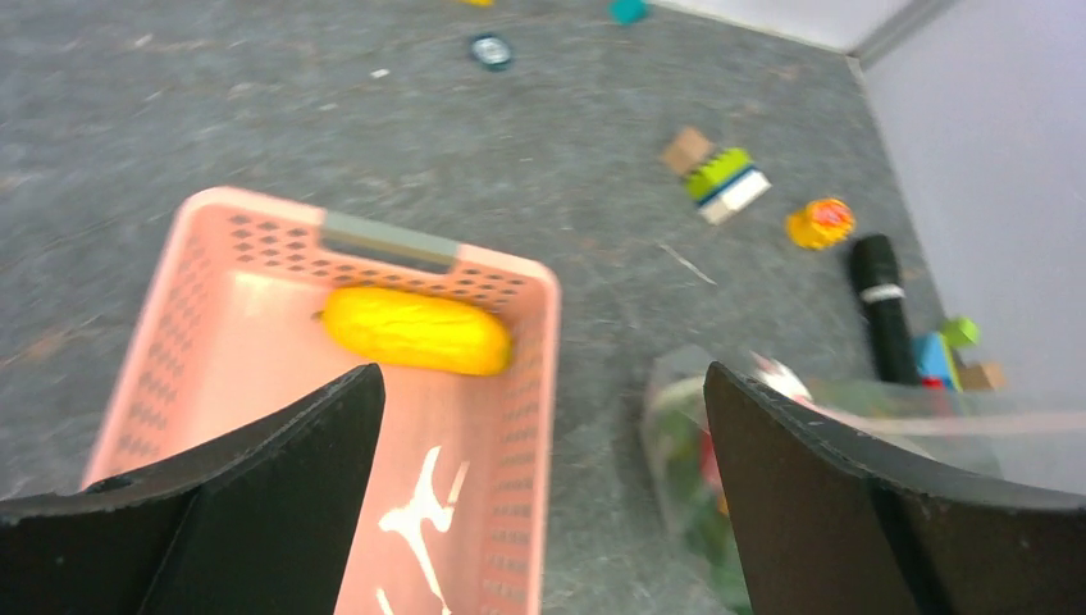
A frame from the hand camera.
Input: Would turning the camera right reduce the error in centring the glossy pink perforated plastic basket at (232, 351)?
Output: no
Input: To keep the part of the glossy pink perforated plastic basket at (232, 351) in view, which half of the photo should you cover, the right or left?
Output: right
